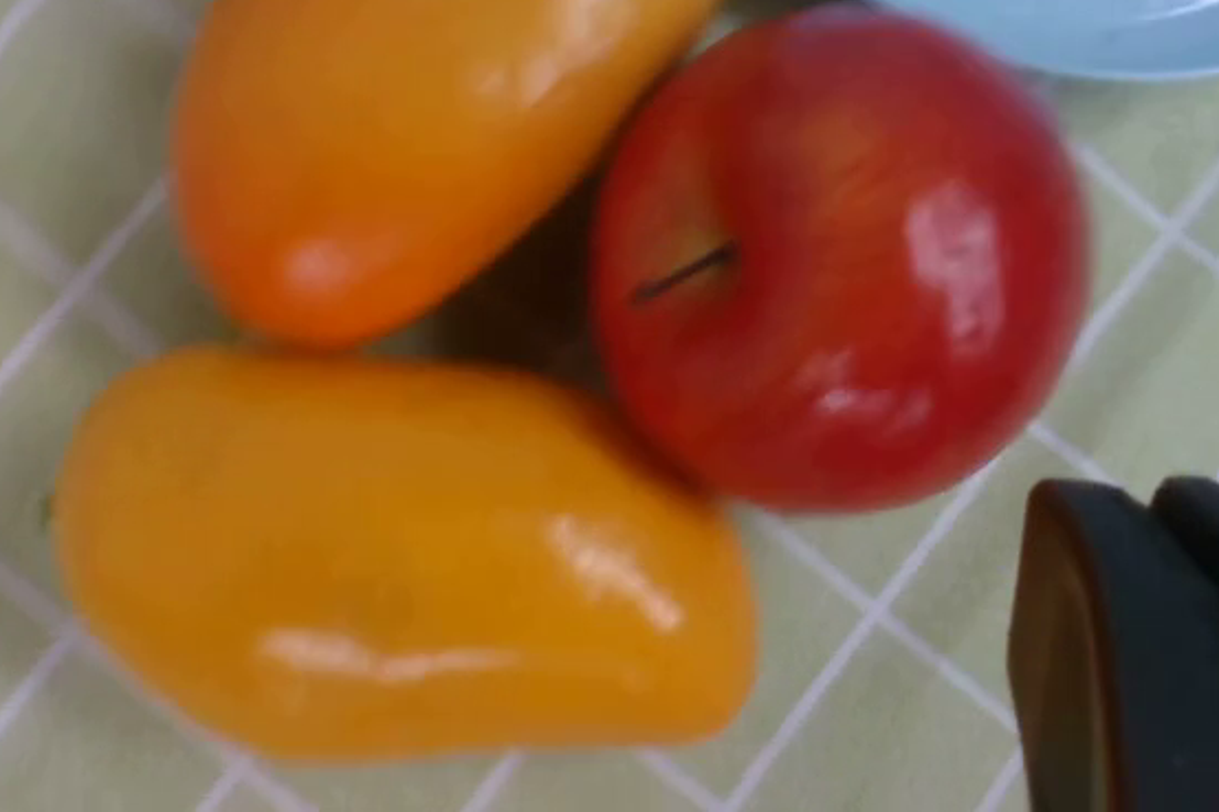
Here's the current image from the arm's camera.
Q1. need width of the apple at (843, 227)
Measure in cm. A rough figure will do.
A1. Approx. 8 cm.

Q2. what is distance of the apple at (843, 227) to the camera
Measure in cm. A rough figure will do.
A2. Approx. 19 cm.

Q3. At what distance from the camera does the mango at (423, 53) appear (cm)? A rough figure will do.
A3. Approx. 21 cm.

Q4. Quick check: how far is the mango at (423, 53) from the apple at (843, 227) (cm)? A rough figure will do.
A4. Approx. 7 cm.

